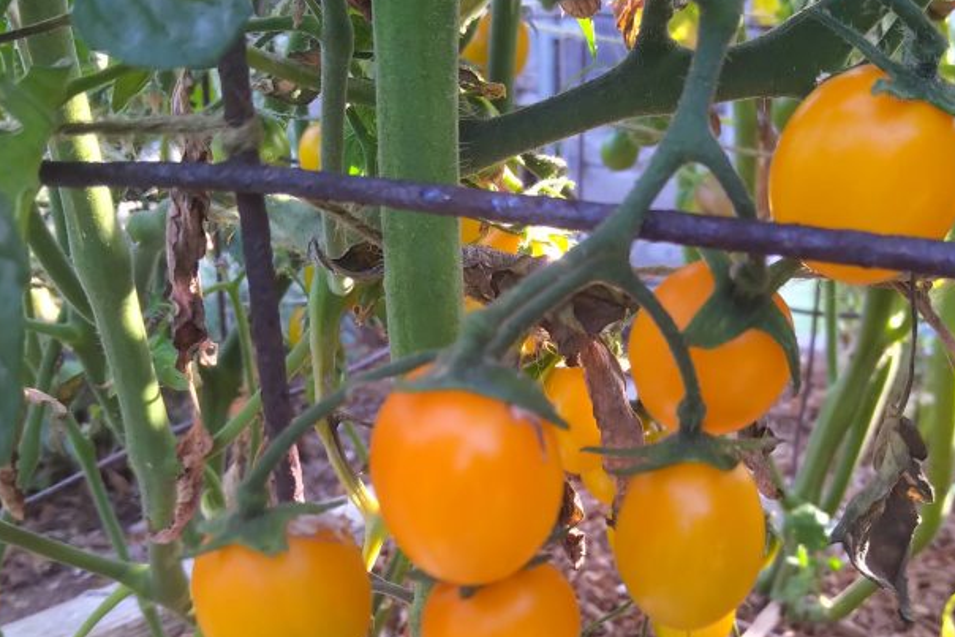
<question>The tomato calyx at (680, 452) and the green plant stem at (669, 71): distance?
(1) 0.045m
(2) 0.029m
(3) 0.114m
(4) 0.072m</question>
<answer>(4) 0.072m</answer>
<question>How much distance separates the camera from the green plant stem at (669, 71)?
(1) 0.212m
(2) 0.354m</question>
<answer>(1) 0.212m</answer>
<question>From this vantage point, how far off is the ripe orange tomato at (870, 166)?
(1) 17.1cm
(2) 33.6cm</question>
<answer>(1) 17.1cm</answer>
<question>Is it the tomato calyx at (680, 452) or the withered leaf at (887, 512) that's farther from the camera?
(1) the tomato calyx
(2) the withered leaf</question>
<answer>(2) the withered leaf</answer>
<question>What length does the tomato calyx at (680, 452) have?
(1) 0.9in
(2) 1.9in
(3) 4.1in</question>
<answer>(1) 0.9in</answer>
